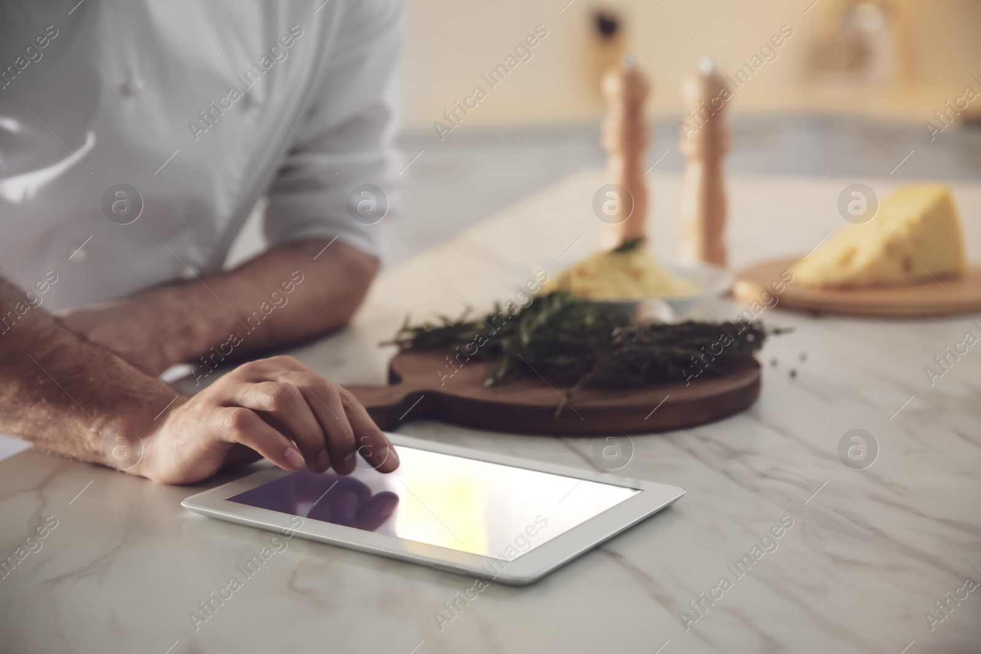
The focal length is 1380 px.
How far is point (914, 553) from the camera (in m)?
0.808
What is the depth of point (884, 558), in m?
0.804
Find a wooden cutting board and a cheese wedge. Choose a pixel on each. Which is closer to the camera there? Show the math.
Wooden cutting board: at (547, 398), depth ≈ 98.7 cm
Cheese wedge: at (893, 243), depth ≈ 128.4 cm
Comparison: 98.7 < 128.4
Answer: wooden cutting board
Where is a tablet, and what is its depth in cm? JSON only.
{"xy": [444, 508], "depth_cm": 84.8}
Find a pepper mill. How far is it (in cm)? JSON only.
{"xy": [704, 168], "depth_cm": 139.4}
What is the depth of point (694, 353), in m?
1.007
